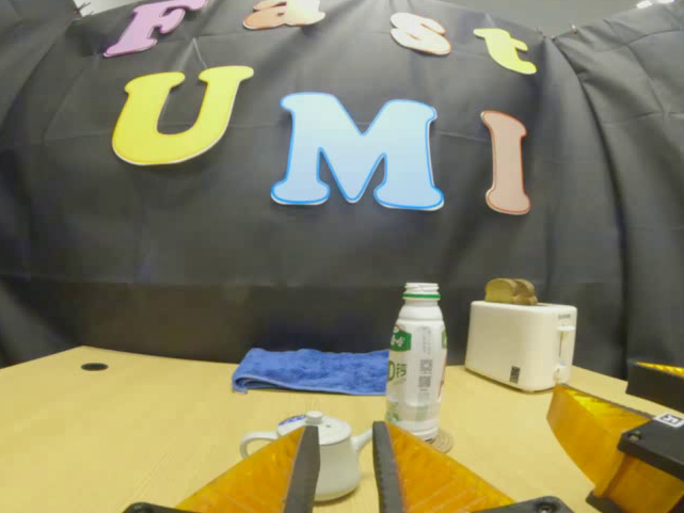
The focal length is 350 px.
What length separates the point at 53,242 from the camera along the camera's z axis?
1.907ft

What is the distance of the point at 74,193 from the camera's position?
0.600 m

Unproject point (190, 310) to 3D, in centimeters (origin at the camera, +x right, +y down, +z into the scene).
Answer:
(-32.6, 12.8, 66.6)

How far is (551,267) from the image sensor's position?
0.748m

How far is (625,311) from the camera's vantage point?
0.679 meters

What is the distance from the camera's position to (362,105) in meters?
0.753

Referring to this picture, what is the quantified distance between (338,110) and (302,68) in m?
0.191

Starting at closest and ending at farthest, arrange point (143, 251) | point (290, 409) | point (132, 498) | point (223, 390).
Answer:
point (132, 498) → point (290, 409) → point (223, 390) → point (143, 251)

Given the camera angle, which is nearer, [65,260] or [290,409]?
[290,409]

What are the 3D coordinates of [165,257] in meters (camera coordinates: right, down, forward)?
(-0.377, -0.003, 0.657)

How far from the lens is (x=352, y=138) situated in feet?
2.409

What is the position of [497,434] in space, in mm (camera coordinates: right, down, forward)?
(204, 257, 347)

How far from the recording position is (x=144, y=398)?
41.4cm

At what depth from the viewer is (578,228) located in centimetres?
73.6

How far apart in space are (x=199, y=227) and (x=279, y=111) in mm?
365

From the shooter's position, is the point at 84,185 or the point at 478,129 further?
the point at 478,129

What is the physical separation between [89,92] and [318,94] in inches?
25.83

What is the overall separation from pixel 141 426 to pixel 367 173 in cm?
67.8

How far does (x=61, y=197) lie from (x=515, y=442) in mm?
1017

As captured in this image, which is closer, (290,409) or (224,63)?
(290,409)

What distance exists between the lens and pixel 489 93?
31.29 inches

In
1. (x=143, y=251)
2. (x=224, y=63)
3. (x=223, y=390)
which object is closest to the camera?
(x=223, y=390)

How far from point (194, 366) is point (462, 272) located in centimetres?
62.8
